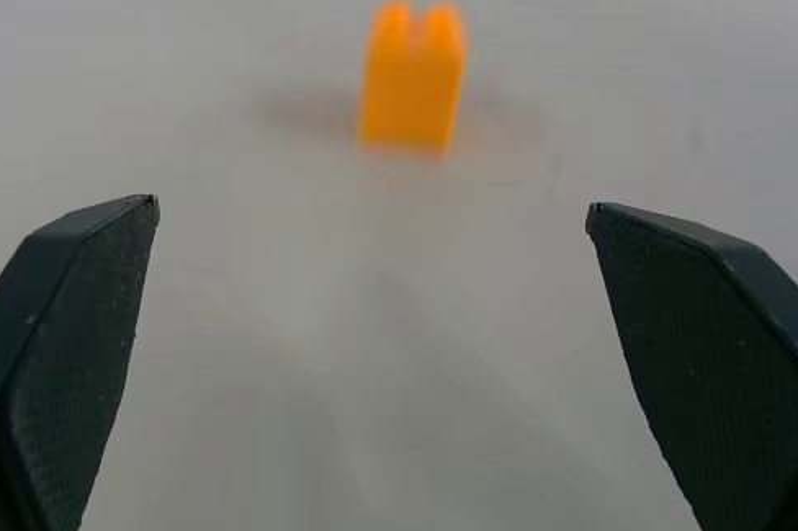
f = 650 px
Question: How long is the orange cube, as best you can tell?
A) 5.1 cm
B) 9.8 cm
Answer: A) 5.1 cm

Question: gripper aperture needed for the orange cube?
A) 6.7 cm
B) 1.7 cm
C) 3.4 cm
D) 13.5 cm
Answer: C) 3.4 cm

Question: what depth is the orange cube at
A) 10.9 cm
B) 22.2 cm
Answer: B) 22.2 cm

